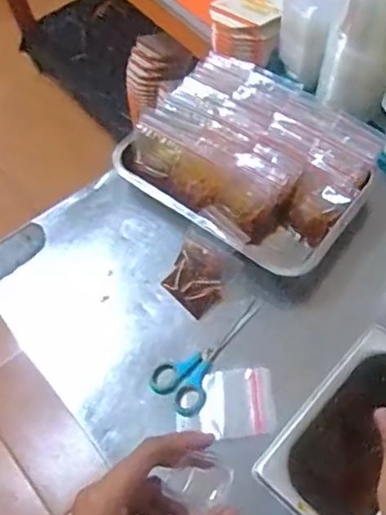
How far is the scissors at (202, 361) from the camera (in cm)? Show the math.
Edge pixels: (254, 299), (186, 417)
Real size across the view ≈ 15.8 cm
Size in pixels = √((254 − 186)² + (417 − 299)²) = 136 px
Focal length ≈ 590 px
Depth = focal length × real size ÷ size in pixels = 590 × 15.8 ÷ 136 = 68.5 cm
